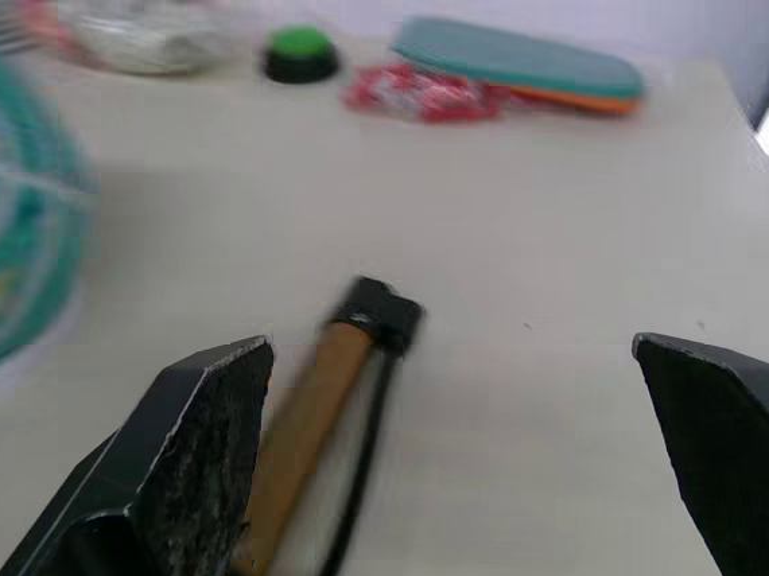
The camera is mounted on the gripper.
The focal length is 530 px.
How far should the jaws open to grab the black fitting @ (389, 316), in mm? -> 45 mm.
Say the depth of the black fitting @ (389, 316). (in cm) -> 29.4 cm.
